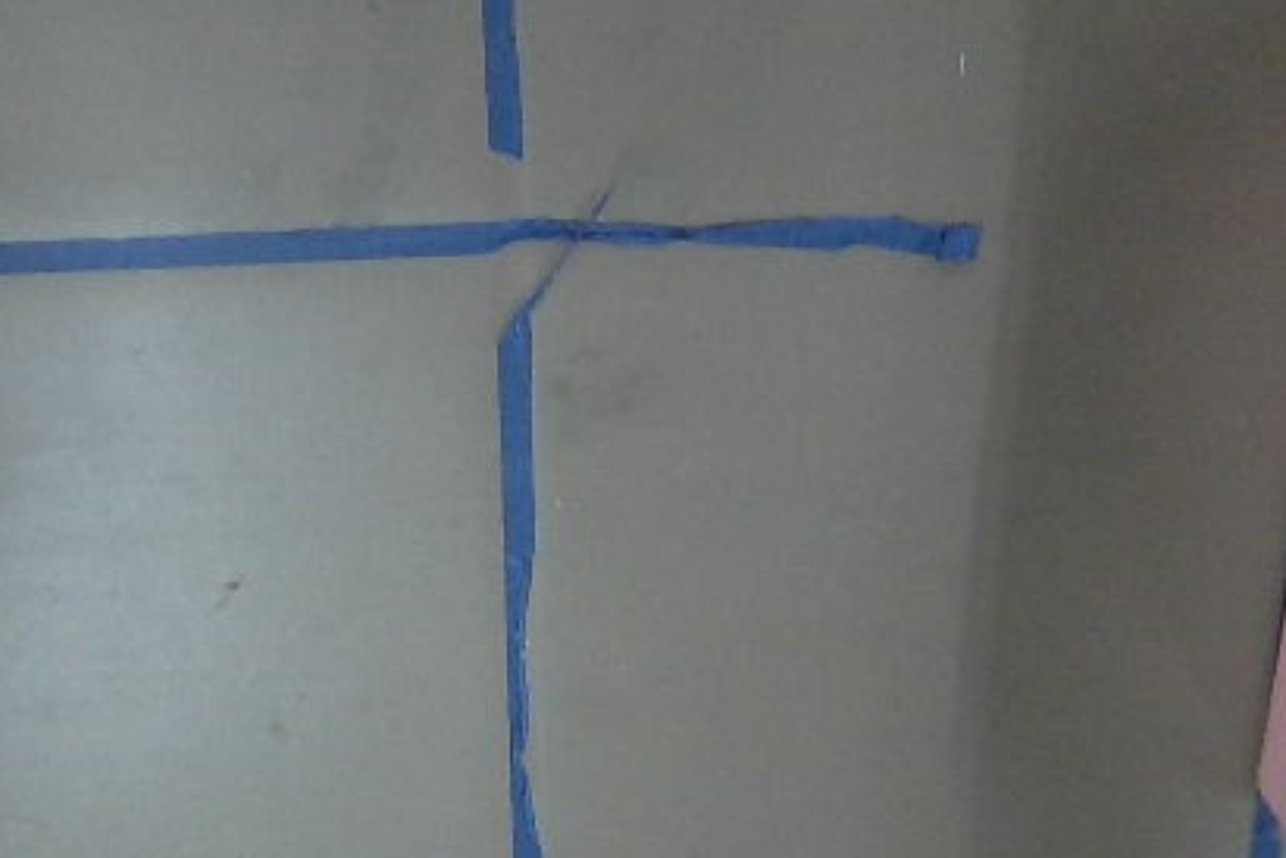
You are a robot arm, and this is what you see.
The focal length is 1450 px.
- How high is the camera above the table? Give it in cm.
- 43.0 cm.
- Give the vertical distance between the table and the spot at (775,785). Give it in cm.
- 0.0 cm.
